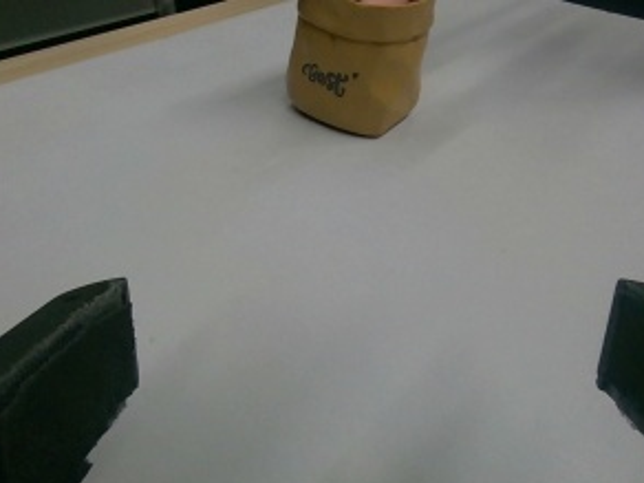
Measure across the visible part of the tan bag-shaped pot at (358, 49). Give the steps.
Physical span ≈ 7.6 cm
Opposite edges: (293, 51), (419, 71)
Apparent span = √((419 − 293)² + (71 − 51)²) = 128 px
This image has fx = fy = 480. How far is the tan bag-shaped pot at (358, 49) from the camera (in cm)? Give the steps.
Depth = focal length × physical span ÷ apparent span = 480 × 7.6 ÷ 128 = 28.5 cm
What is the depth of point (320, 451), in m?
0.155
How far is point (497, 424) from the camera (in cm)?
16.5
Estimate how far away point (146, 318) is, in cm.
18.9
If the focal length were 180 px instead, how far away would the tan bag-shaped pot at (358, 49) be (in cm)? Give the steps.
Depth = focal length × physical span ÷ apparent span = 180 × 7.6 ÷ 128 = 10.7 cm
